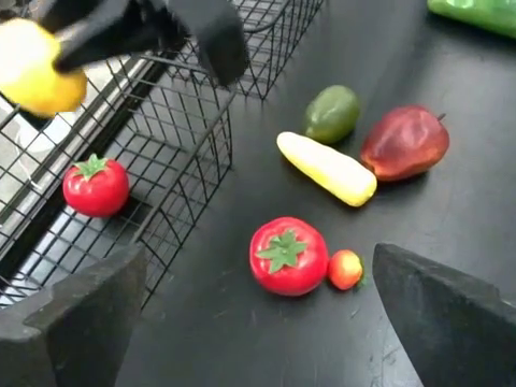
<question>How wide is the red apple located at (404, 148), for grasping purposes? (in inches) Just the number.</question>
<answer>3.0</answer>
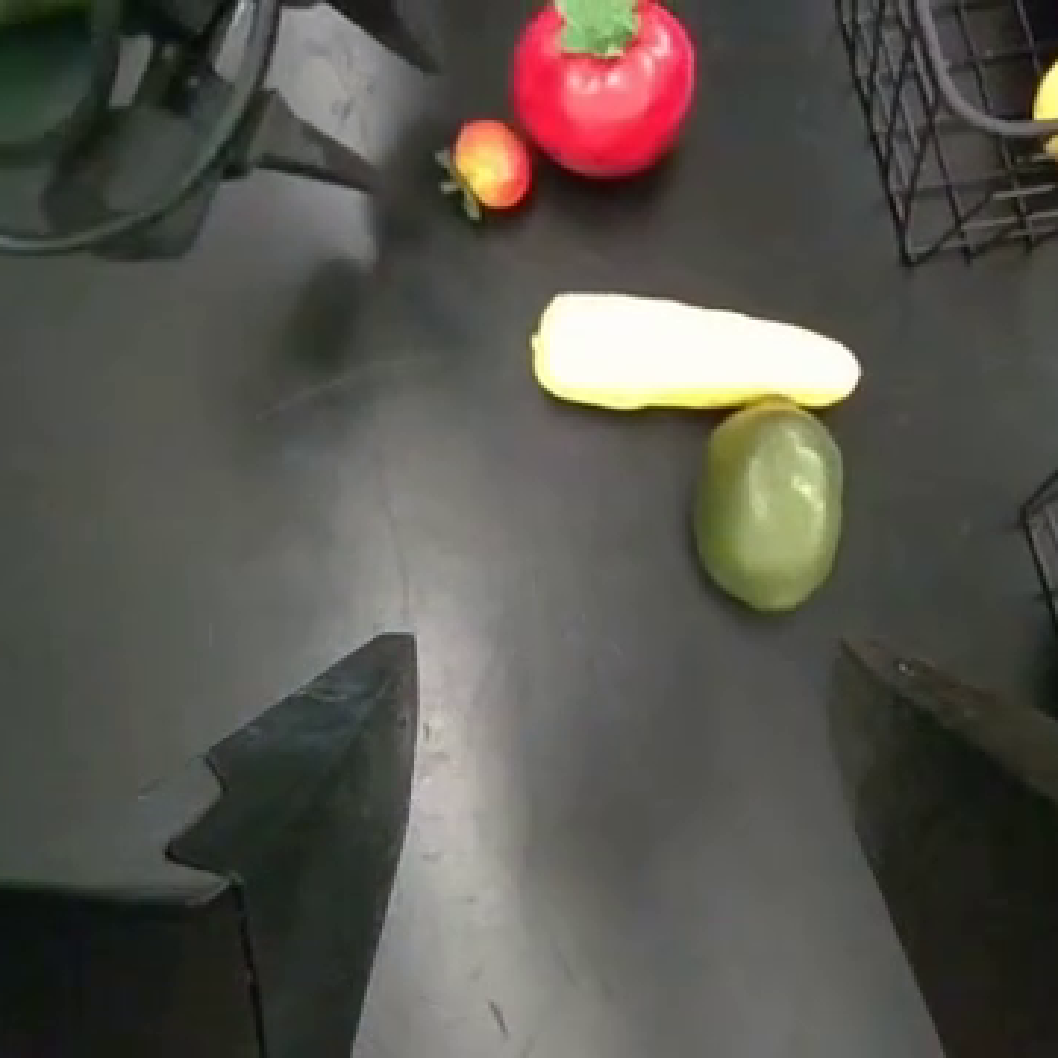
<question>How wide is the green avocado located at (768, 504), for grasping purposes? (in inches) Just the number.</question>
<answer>1.9</answer>
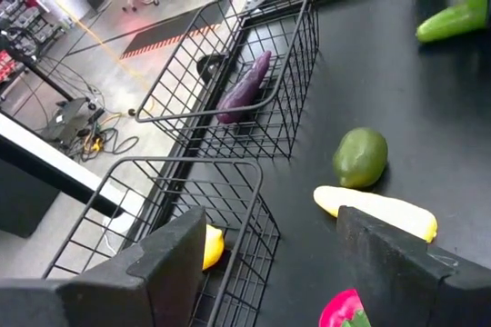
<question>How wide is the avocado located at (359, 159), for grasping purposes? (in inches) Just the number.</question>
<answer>2.2</answer>
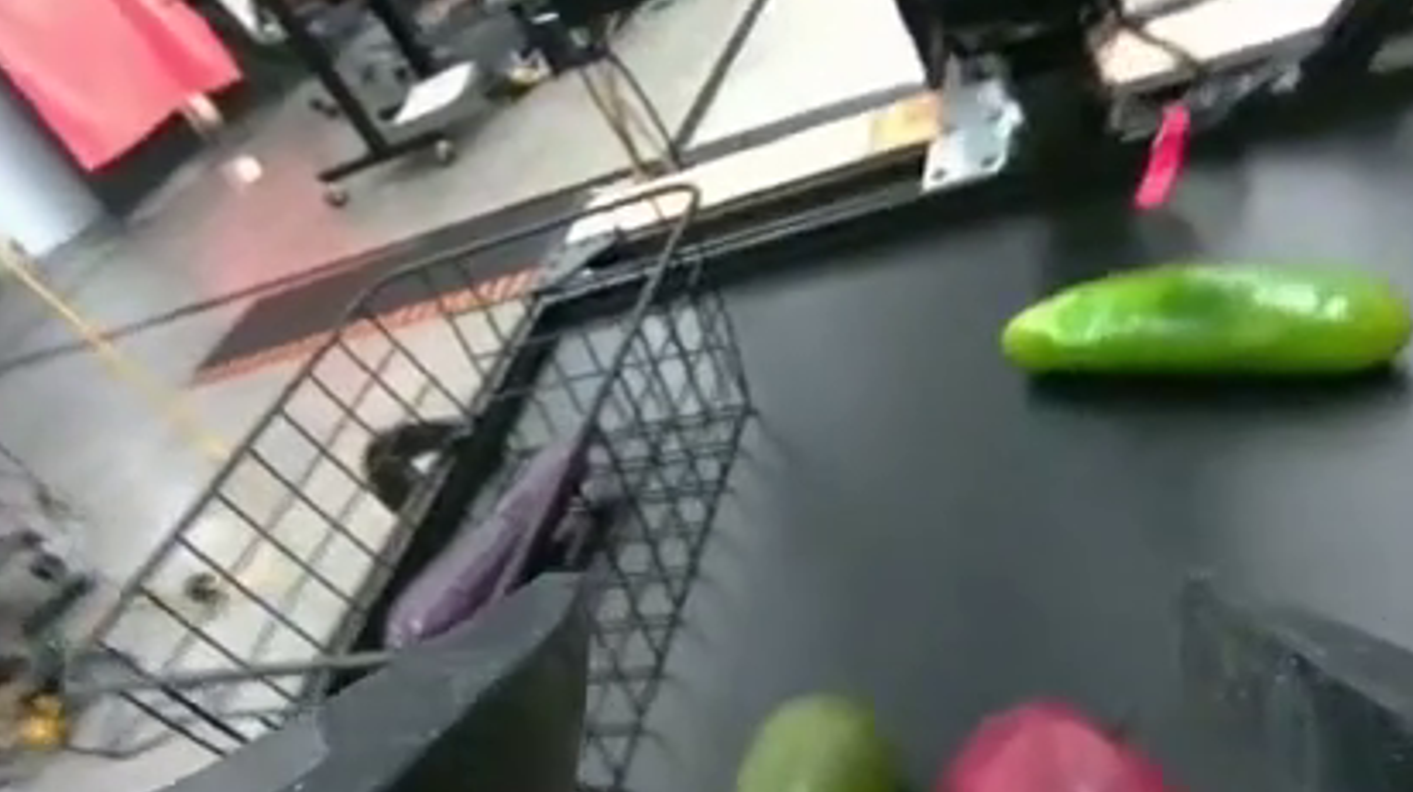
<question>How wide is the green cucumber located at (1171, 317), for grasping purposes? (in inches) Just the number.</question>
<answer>1.8</answer>
